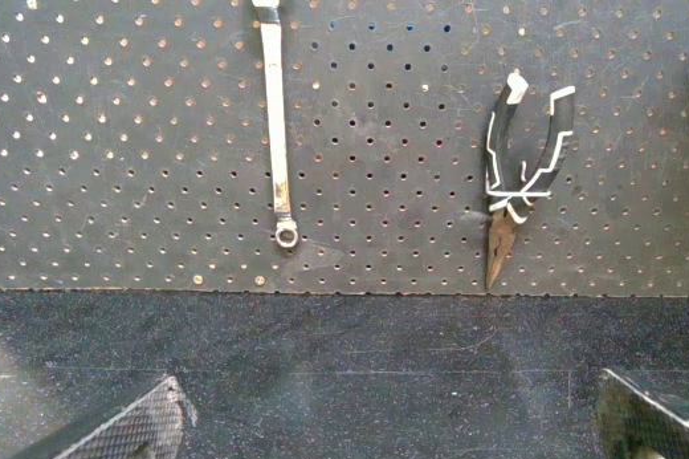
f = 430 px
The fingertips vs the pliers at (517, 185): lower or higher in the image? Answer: lower
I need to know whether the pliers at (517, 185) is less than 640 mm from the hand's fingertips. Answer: yes
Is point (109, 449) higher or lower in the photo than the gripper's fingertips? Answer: lower
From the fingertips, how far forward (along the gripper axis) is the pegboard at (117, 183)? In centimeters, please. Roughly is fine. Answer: about 23 cm
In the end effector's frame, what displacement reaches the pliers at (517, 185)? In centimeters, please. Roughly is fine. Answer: 9 cm right, 4 cm down and 26 cm forward
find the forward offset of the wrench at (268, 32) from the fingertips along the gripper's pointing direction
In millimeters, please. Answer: about 239 mm
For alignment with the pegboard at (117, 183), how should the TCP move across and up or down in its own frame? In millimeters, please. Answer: 219 mm left and 36 mm down
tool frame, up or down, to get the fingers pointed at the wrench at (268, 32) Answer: up
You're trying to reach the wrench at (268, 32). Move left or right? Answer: left
